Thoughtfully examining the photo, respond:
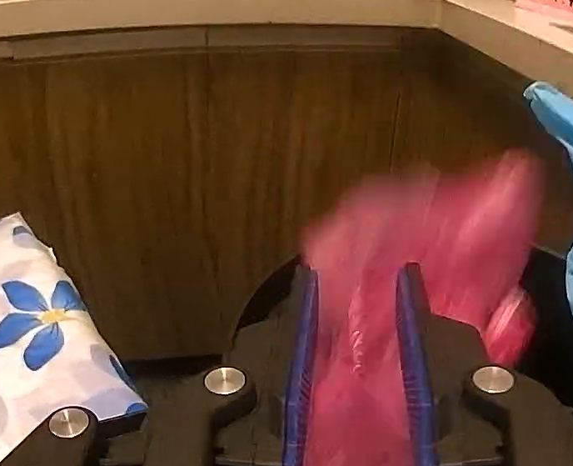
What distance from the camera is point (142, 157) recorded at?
0.768m

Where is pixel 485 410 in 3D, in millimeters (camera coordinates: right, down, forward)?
(30, 29, 74)

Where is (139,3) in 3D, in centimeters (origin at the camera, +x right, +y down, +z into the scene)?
(-20.8, -29.9, 62.8)

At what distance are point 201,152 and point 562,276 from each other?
0.598 m

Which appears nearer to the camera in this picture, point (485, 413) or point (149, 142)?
point (485, 413)

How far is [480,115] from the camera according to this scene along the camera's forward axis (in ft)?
2.165

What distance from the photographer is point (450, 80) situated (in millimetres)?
725

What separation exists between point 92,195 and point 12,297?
1.436ft

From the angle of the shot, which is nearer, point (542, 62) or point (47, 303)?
point (47, 303)

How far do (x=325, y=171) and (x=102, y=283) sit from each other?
0.443 metres

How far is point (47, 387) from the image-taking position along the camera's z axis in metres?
0.303

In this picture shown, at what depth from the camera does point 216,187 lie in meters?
0.819

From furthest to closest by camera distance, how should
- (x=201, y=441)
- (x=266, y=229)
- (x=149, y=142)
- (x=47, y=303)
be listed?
(x=266, y=229)
(x=149, y=142)
(x=47, y=303)
(x=201, y=441)

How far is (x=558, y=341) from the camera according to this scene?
0.298 meters

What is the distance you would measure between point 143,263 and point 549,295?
710 mm

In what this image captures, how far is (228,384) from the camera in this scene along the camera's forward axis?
8.4 centimetres

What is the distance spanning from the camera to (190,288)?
36.38 inches

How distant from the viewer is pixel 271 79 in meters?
0.737

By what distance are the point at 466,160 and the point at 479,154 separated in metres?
0.036

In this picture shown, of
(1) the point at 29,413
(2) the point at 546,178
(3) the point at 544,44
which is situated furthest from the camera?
(2) the point at 546,178

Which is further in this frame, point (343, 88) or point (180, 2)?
point (343, 88)

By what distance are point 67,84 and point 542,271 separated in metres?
0.665

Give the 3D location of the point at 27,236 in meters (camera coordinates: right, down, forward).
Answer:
(-0.248, 0.011, 0.447)
